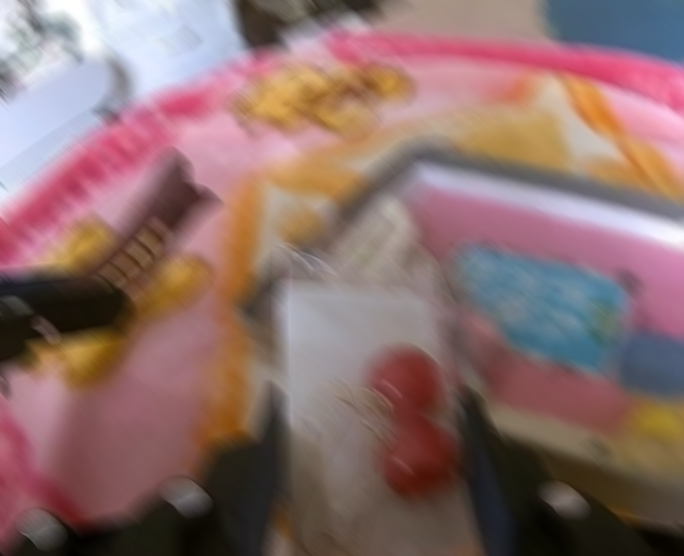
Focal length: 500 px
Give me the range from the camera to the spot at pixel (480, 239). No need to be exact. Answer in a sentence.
Its depth is about 36 centimeters.
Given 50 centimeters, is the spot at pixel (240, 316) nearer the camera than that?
yes
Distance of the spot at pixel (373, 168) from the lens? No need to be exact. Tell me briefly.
Roughly 46 centimeters from the viewpoint.
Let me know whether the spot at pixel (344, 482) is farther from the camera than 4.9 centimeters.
yes
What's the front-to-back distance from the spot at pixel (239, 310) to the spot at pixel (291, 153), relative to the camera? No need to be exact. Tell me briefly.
About 23 centimeters.
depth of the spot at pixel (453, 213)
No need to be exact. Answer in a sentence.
That's 39 centimeters.
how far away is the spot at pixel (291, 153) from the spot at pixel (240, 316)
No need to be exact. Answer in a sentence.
I get 28 centimeters.
